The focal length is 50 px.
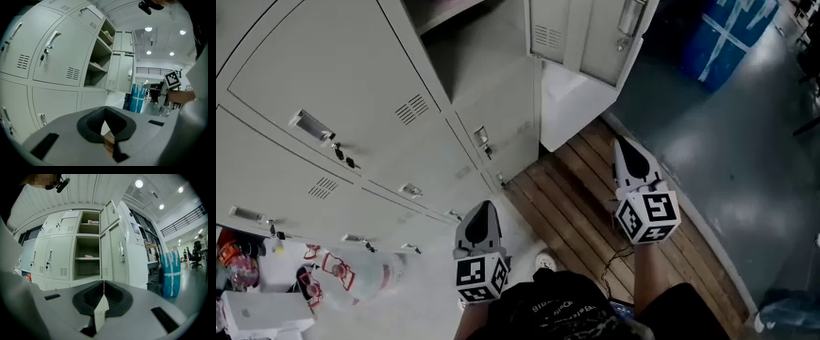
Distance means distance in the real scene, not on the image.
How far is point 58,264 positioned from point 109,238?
50.0 centimetres

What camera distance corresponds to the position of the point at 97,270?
0.79 metres

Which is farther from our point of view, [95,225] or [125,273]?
[95,225]

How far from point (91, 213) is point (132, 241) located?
1.15 m

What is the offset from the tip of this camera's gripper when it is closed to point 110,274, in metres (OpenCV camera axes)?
(0.055, 0.083, 0.232)

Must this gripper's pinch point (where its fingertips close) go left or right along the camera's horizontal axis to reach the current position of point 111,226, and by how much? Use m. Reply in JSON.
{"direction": "right", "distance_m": 0.072}

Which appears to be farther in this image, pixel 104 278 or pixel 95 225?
pixel 95 225

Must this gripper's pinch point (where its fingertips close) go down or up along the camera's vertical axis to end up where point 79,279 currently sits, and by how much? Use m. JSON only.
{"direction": "down", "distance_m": 0.166}

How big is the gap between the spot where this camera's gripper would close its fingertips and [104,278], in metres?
0.32

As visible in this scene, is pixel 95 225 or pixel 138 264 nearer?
pixel 138 264

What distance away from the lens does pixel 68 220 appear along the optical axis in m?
0.45

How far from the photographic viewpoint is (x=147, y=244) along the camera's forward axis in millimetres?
1460

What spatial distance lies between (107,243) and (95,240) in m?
0.22

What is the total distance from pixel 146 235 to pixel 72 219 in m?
3.03

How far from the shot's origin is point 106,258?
1.288 ft

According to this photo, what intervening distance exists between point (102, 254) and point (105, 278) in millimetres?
209

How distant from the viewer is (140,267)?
465 millimetres

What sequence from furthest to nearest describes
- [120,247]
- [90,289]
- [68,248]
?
[68,248] → [120,247] → [90,289]

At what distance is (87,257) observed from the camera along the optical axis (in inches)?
19.39

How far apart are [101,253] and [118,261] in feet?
0.67

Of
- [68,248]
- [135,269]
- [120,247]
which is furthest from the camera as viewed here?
[135,269]

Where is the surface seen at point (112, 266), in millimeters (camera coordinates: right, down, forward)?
(59, 74, 329)

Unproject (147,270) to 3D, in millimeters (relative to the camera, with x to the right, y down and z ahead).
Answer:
(553, 186, 488)

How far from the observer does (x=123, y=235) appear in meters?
0.28

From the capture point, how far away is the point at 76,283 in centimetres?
35.1

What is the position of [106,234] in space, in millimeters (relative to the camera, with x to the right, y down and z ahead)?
(27, -186, 401)

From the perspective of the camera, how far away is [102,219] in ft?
1.69
